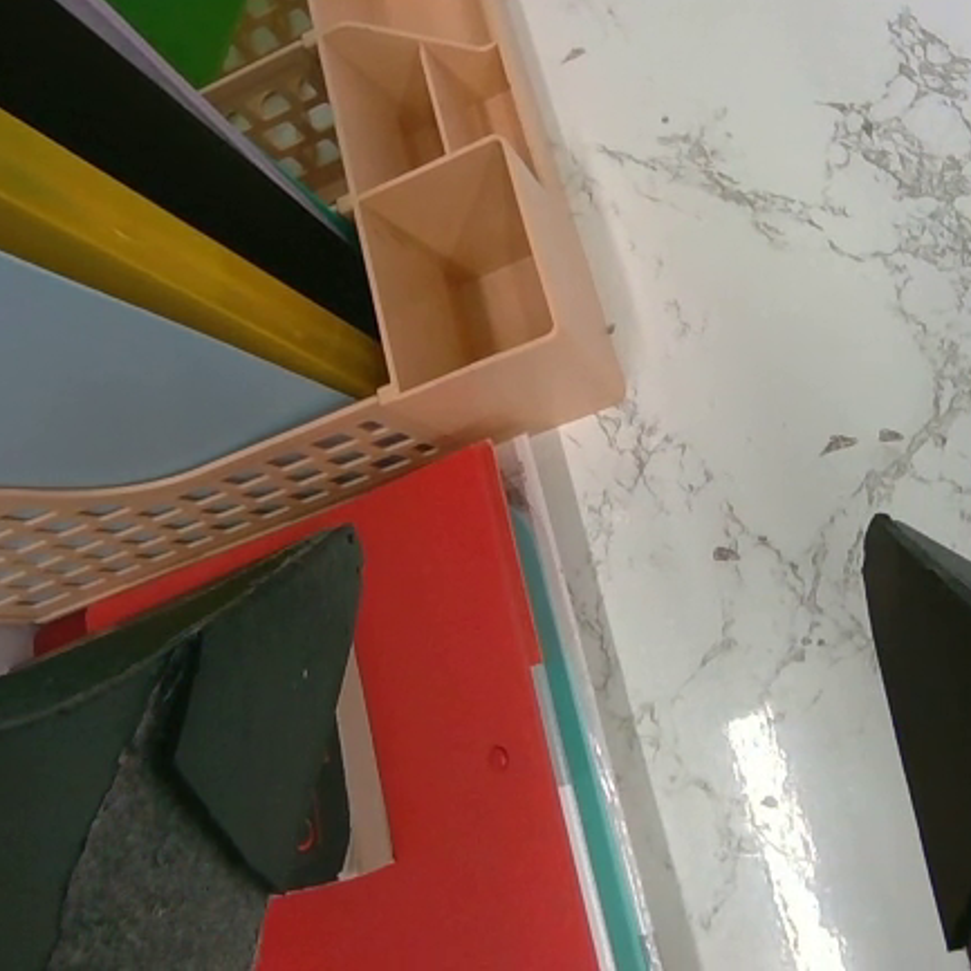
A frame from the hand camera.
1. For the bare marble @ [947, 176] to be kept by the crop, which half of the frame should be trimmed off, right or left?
left
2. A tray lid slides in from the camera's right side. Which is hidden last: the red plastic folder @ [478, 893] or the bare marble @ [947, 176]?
the red plastic folder
